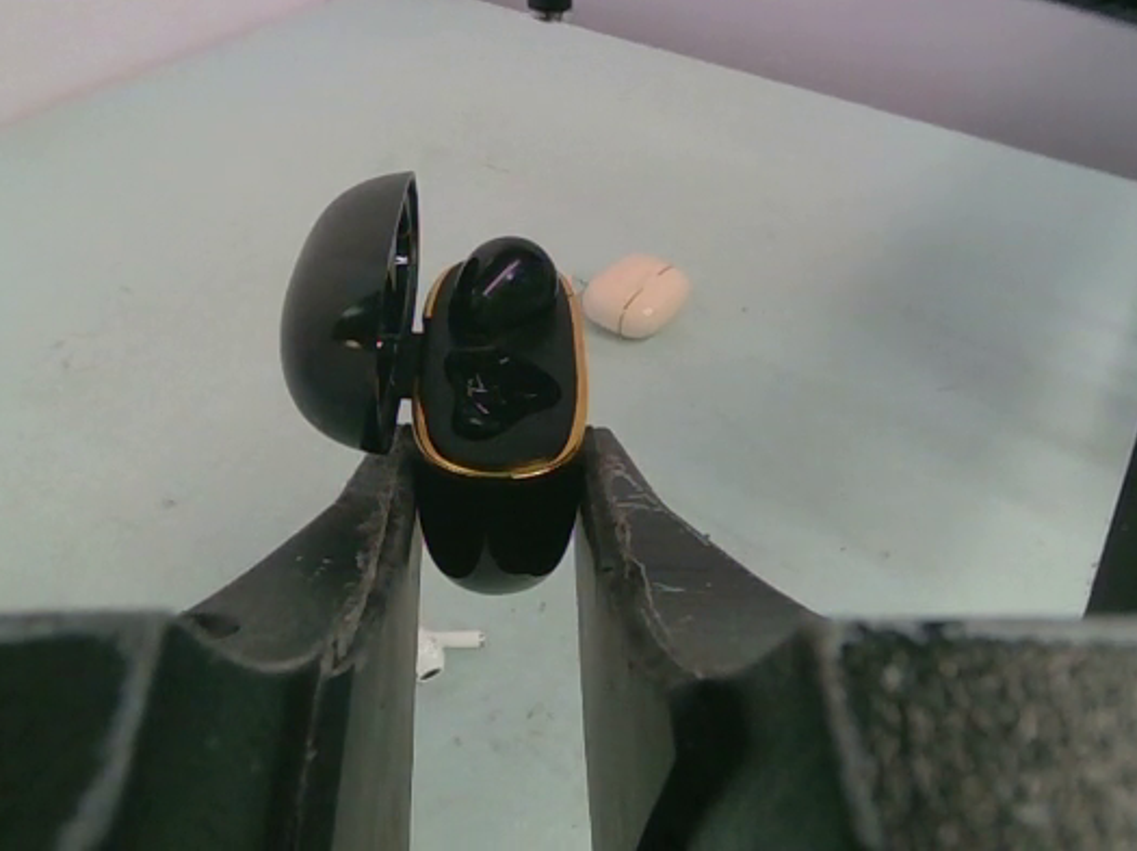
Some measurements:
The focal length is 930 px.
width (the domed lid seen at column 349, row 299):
1.6 cm
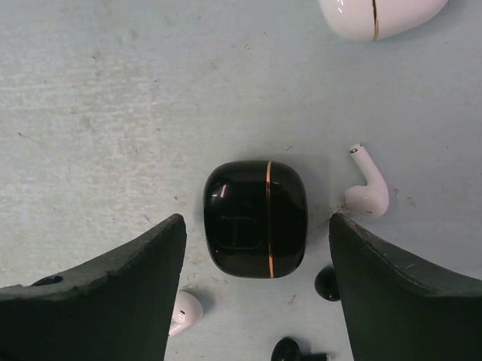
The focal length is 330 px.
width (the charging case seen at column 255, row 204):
4.3 cm
